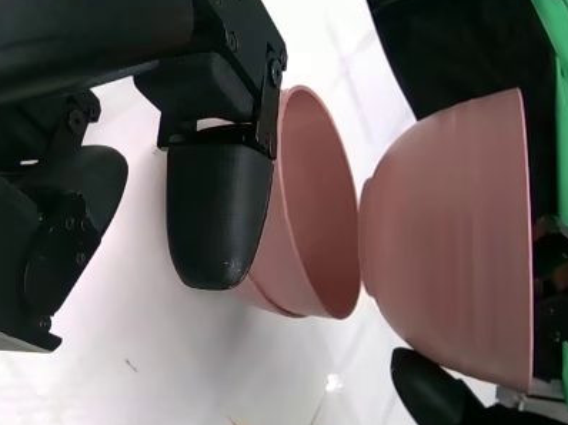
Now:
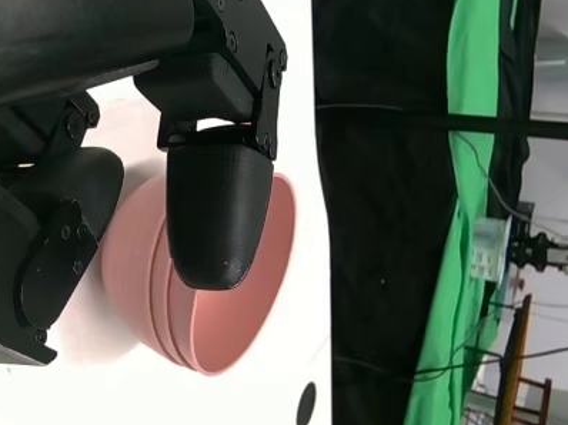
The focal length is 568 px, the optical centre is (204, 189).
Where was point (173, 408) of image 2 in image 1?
[310, 357]
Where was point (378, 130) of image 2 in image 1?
[445, 12]
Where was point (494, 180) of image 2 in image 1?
out of view
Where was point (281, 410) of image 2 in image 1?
hidden
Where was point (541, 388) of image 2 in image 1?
out of view
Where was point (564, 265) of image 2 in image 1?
out of view
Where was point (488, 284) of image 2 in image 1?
out of view
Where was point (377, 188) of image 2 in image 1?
[461, 75]
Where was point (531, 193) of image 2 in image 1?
out of view
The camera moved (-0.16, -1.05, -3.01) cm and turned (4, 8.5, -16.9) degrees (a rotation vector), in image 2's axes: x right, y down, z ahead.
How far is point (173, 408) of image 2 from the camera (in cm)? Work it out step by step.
Same point in image 1: (310, 357)
Lens distortion: small
Without the rotation = (310, 357) rotated by (-4, -8.5, 16.9) degrees = (168, 410)
Parallax in x = 168 - 173 = -5 px, too small to triangulate
Estimated depth: about 42.3 cm
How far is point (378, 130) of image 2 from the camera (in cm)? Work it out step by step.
Same point in image 1: (445, 12)
Lens distortion: small
Without the rotation = (445, 12) rotated by (-4, -8.5, 16.9) degrees = (381, 122)
Parallax in y = 122 - 130 = -8 px, too small to triangulate
Estimated depth: about 91.1 cm
